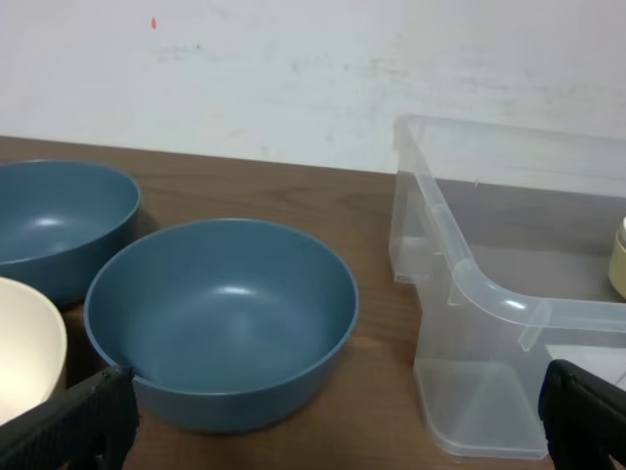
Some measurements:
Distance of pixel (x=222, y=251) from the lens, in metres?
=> 0.350 metres, roughly.
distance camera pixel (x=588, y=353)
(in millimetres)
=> It's about 189 millimetres away.
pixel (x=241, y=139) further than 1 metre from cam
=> no
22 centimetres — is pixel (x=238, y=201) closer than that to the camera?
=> no
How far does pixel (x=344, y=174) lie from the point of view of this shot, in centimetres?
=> Close to 60.1 centimetres.
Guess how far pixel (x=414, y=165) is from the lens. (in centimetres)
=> It's about 30.4 centimetres away.
